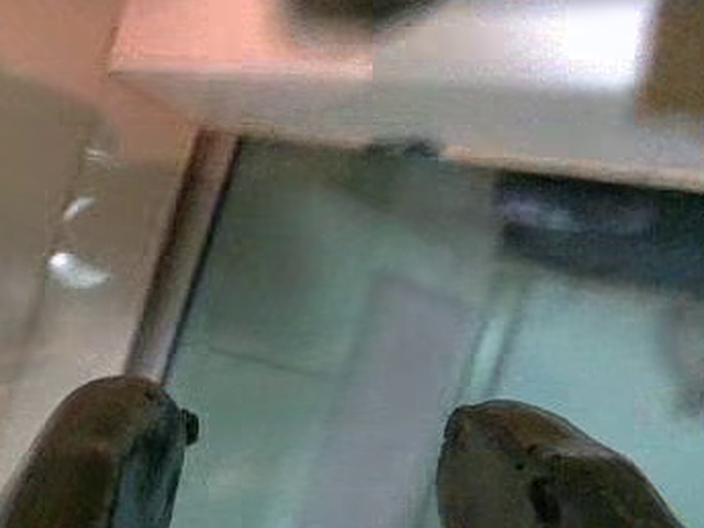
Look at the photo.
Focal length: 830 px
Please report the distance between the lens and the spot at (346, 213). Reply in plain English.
The distance from the camera to the spot at (346, 213) comes out to 89.6 cm.
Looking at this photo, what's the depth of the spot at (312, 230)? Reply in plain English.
The image puts the spot at (312, 230) at a depth of 91.0 cm.
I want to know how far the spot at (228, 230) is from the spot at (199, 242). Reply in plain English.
The spot at (228, 230) and the spot at (199, 242) sit about 5.8 cm from each other.
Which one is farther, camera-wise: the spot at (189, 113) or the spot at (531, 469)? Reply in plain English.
Ranking the spot at (189, 113) and the spot at (531, 469) by depth, the farther comes out as the spot at (189, 113).
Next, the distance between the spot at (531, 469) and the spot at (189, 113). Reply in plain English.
The spot at (531, 469) and the spot at (189, 113) are 81.0 cm apart.
